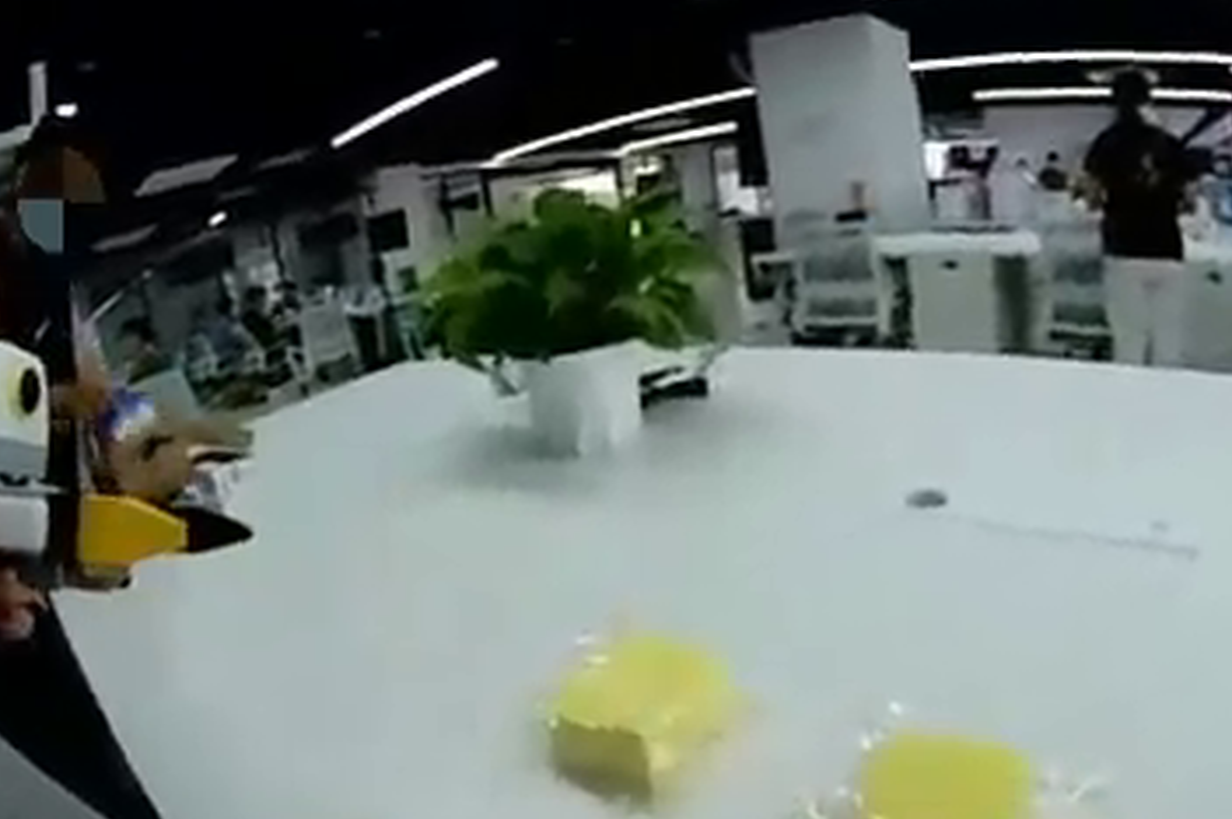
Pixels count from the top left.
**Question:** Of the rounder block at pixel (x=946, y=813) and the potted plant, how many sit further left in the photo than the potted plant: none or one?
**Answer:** none

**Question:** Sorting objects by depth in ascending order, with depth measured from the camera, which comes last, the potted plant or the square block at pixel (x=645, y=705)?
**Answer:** the potted plant

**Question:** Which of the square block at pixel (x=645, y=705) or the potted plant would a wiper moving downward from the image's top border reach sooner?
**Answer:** the potted plant

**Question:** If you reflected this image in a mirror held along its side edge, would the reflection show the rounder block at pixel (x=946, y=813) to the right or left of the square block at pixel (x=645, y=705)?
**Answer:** left

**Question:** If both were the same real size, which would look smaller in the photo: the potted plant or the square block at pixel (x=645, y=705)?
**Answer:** the potted plant

